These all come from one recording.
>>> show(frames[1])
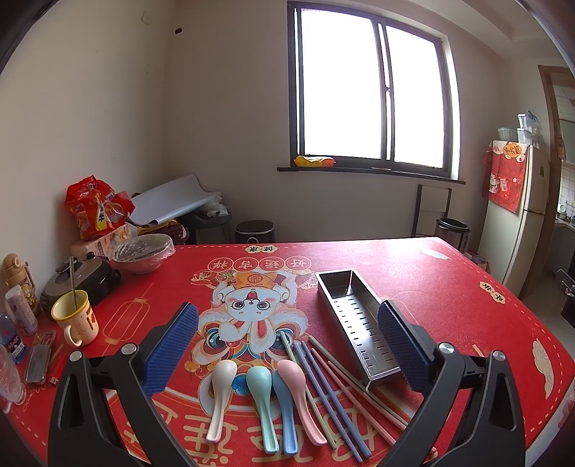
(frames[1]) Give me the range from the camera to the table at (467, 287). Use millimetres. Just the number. 437
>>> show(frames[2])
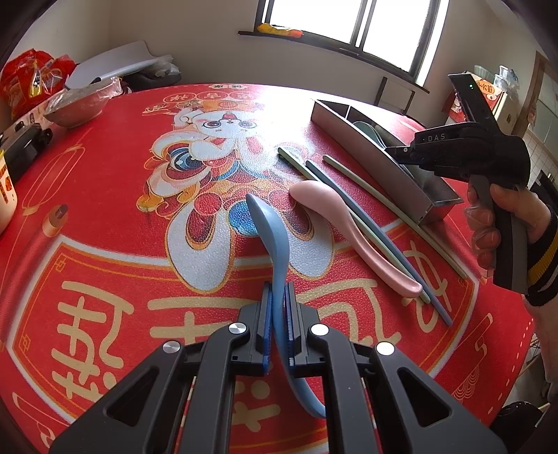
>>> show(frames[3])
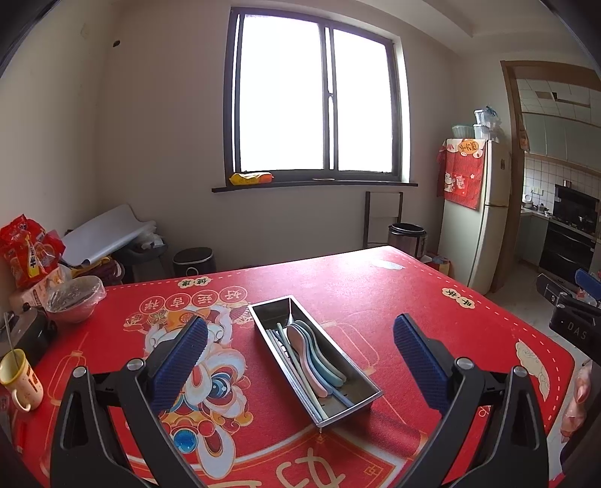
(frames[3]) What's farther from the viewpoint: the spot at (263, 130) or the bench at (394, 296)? spot at (263, 130)
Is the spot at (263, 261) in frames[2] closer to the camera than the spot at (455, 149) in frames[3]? yes
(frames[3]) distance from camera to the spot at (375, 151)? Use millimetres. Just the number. 1674
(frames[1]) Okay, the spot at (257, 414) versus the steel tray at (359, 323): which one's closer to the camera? spot at (257, 414)
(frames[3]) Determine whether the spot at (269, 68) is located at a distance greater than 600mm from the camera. yes
